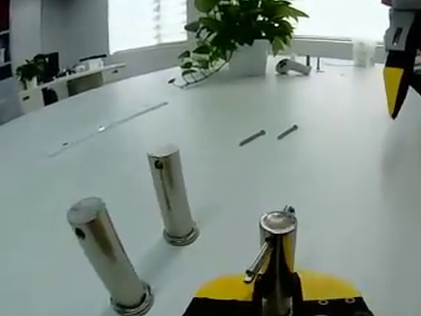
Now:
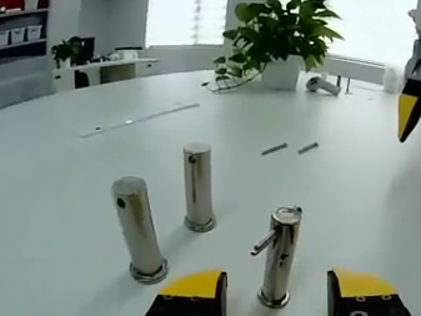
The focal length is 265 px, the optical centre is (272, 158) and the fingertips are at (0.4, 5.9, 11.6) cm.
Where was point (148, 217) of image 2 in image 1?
[116, 242]
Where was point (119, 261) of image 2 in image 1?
[98, 294]
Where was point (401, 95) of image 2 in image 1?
[385, 68]
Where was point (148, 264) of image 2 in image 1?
[128, 294]
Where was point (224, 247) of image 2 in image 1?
[211, 260]
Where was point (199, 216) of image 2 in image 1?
[178, 228]
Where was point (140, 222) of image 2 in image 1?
[109, 250]
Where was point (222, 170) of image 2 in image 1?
[199, 170]
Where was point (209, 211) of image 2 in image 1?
[188, 220]
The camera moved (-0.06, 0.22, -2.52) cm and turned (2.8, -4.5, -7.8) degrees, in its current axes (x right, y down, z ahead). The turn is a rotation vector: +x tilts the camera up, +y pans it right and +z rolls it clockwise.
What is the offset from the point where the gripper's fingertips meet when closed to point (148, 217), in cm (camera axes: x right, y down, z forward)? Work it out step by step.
Same point in image 1: (116, 242)
Lens distortion: too large to triangulate
Depth by eye ≈ 13.0 cm
Right of the camera ≈ -6.8 cm
Down from the camera ≈ 3.2 cm
Offset = (right, down, depth) − fingertips = (-6.8, 3.2, 13.0) − (0.4, 5.9, 11.6) = (-7.2, -2.7, 1.4) cm
Would the fingertips close on that exact spot? no
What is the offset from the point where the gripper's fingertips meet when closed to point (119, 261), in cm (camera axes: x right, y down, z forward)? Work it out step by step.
Same point in image 1: (98, 294)
Lens distortion: too large to triangulate
Depth by eye ≈ 14.9 cm
Right of the camera ≈ -10.5 cm
Down from the camera ≈ 7.1 cm
Offset = (right, down, depth) − fingertips = (-10.5, 7.1, 14.9) − (0.4, 5.9, 11.6) = (-10.9, 1.2, 3.3) cm
Would the fingertips close on that exact spot? no
